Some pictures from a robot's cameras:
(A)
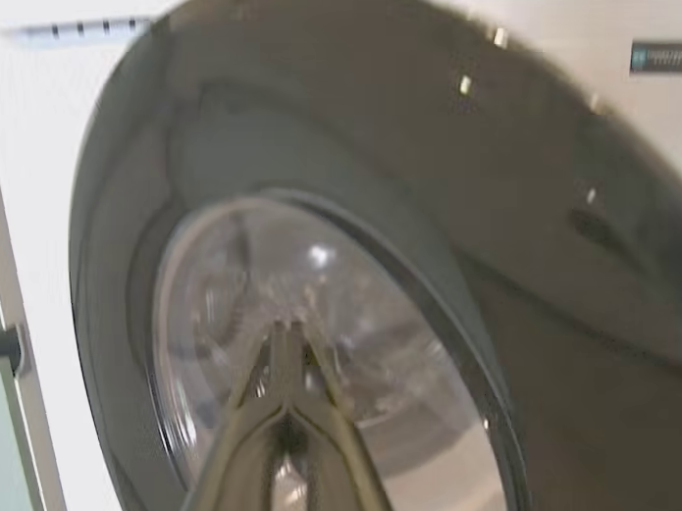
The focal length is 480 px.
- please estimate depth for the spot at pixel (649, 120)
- ~0.411 m
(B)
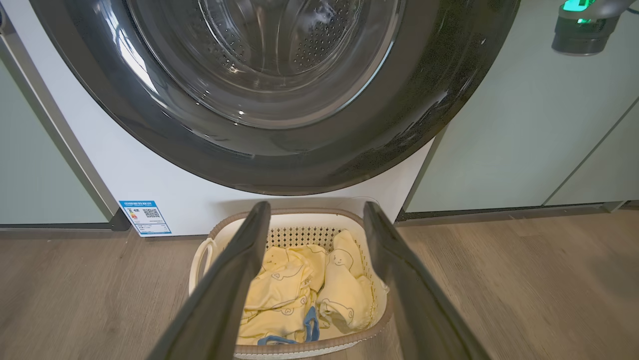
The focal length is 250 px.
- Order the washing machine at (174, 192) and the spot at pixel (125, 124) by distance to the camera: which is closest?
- the spot at pixel (125, 124)
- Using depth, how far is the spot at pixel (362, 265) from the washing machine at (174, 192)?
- ~0.374 m
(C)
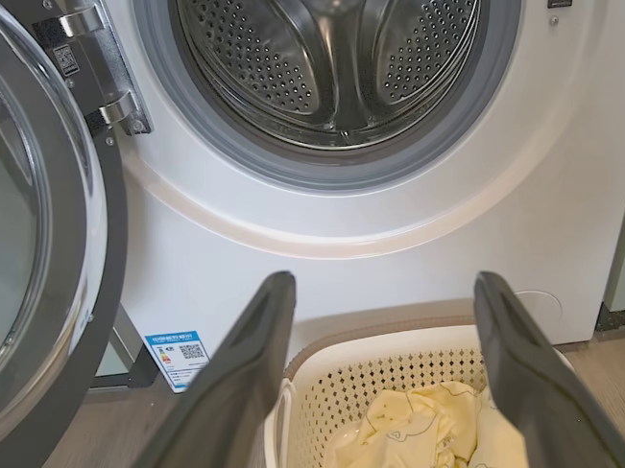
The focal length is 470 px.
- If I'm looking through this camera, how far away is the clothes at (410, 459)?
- ~0.487 m
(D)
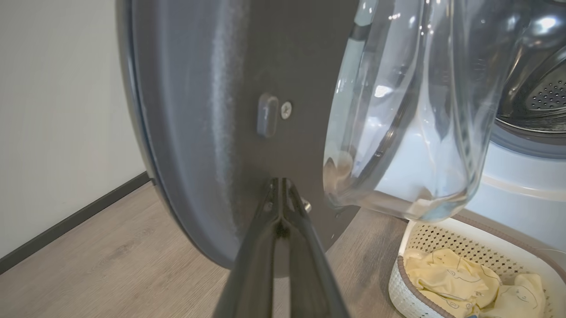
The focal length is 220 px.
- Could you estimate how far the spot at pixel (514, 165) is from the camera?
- ~0.400 m
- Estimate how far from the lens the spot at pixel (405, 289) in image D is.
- ~0.388 m
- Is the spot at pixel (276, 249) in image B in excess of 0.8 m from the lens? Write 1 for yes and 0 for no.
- 0
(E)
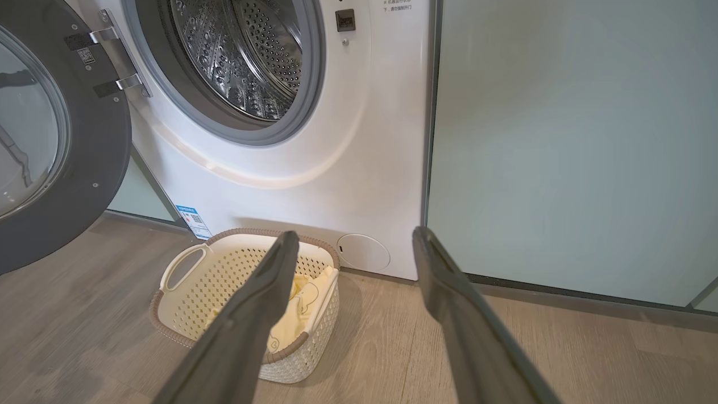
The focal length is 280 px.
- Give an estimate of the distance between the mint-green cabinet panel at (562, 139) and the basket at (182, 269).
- ~0.624 m
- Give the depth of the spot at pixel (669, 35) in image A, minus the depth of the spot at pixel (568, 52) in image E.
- 0.126 m
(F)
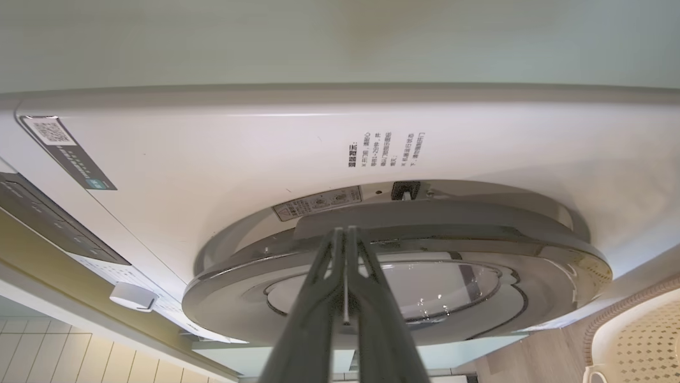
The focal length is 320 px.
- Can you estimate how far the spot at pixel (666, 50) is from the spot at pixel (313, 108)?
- ~0.170 m
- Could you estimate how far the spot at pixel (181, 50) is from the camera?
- ~0.141 m
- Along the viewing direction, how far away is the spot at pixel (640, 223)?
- ~0.277 m
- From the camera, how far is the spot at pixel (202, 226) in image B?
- ~0.535 m
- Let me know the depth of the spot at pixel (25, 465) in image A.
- ~0.476 m
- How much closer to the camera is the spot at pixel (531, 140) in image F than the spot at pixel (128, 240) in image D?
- 0.450 m
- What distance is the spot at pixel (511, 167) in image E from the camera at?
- ~0.360 m
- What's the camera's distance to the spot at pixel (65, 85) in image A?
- ~0.382 m
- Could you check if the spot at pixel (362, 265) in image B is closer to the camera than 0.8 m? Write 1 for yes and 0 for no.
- 1
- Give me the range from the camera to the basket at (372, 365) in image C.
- ~0.584 m
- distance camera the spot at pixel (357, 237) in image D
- ~0.610 m
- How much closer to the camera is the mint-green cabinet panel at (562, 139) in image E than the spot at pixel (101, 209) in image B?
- 0.151 m
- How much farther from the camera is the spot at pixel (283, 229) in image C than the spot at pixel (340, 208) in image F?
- 0.332 m
